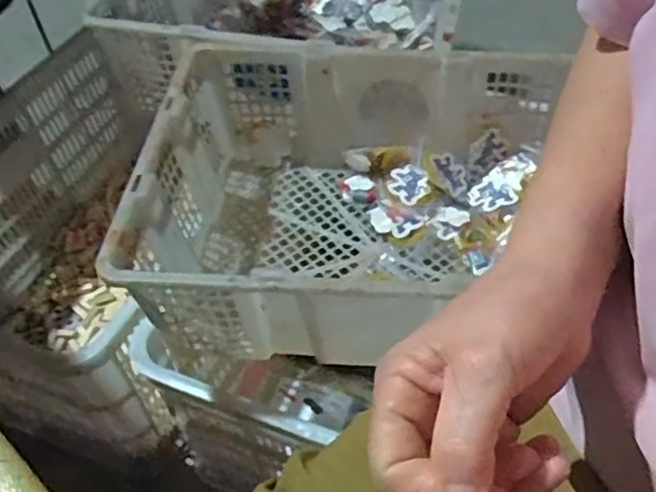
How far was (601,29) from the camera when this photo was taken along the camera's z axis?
342mm

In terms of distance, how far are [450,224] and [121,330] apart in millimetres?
401

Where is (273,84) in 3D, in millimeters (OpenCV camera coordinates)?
(-66, -199, 827)

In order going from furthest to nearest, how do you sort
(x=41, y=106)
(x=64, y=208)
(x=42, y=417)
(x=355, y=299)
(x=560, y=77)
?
(x=64, y=208) → (x=41, y=106) → (x=42, y=417) → (x=560, y=77) → (x=355, y=299)

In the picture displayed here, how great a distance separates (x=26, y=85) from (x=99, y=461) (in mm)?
549

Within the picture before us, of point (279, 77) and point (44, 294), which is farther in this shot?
point (44, 294)

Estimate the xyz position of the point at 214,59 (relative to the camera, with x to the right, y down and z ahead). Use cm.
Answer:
(-12.9, -21.6, 78.1)

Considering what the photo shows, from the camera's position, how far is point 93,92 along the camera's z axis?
1.125 metres

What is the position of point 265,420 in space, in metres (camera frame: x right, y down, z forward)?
(-0.064, 0.179, 0.689)

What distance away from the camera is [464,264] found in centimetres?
79.8

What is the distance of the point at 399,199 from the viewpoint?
0.836 meters

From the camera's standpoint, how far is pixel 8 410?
0.910m

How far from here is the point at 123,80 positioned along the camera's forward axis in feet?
3.005

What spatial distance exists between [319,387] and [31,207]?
0.540 meters

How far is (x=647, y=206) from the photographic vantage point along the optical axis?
10.38 inches

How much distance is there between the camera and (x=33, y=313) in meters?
1.123

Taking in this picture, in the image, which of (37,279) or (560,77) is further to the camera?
(37,279)

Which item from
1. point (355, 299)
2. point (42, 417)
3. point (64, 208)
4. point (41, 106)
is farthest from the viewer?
point (64, 208)

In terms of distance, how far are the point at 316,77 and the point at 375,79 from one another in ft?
0.233

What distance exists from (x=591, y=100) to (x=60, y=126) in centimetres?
95.2

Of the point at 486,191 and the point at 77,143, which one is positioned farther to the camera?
the point at 77,143

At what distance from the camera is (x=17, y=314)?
43.63 inches

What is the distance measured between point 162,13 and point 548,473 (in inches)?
36.73
